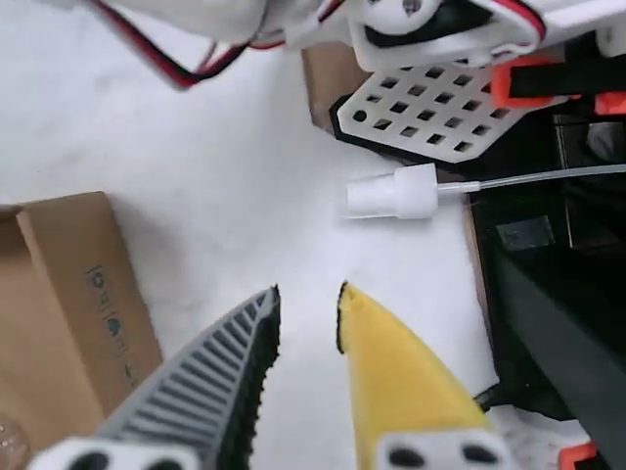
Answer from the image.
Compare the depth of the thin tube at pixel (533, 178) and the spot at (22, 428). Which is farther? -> the spot at (22, 428)
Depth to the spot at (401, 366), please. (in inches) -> 4.1 inches
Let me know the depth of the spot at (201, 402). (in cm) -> 9.0 centimeters
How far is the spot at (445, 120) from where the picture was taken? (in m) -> 0.182 meters
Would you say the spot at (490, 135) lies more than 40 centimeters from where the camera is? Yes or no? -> no
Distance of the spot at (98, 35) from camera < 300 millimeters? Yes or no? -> yes
